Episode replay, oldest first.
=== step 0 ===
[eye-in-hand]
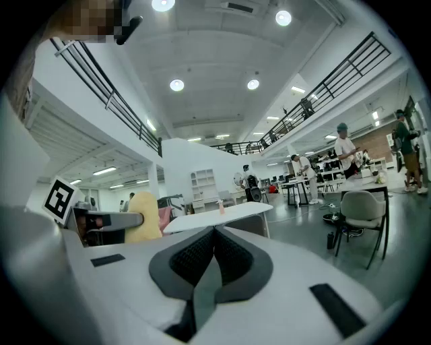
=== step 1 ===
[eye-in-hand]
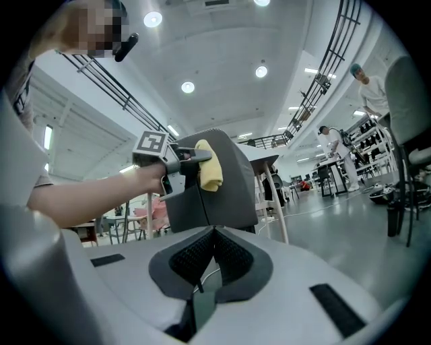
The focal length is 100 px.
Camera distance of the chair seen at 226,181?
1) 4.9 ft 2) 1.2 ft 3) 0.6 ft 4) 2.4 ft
2
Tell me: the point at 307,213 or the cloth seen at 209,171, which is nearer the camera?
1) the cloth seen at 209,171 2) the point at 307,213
1
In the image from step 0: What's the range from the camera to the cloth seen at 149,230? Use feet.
0.6 ft
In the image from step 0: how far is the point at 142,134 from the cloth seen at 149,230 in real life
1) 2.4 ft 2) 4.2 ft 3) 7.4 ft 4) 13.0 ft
4
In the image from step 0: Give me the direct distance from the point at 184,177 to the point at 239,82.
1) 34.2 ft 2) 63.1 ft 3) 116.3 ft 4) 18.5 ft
4
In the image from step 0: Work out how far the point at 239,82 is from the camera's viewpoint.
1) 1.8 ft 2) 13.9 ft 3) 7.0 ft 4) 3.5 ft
2
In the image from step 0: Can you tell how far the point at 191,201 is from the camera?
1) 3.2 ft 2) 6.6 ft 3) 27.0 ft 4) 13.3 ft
4
